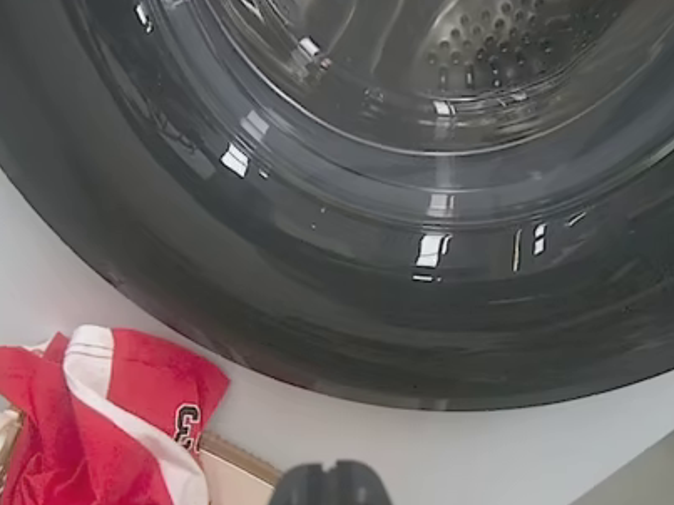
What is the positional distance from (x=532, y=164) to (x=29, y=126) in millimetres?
265

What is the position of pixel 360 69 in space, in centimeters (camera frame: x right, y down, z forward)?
(1.4, -9.5, 45.7)

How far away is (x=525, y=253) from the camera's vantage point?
1.469ft

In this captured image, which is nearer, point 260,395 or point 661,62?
point 661,62

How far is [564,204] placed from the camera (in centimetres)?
44.8

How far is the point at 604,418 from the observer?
53.0cm

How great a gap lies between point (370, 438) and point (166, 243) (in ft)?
0.682

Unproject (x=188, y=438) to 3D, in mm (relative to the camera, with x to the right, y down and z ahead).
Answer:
(-97, 123, 524)

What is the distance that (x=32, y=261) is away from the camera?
0.512 metres

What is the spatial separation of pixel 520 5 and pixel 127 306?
287mm

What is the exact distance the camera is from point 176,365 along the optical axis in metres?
0.516

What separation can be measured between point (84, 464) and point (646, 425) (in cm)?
36.5

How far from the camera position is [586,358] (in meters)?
0.451

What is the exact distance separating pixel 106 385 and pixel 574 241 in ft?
0.923

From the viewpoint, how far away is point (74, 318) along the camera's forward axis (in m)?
0.532

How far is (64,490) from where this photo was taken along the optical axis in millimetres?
472

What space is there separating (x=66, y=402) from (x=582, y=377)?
300 millimetres

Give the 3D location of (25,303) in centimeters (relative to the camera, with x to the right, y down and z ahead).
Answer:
(-20.1, 3.4, 53.1)

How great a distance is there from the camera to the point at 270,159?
0.465 metres
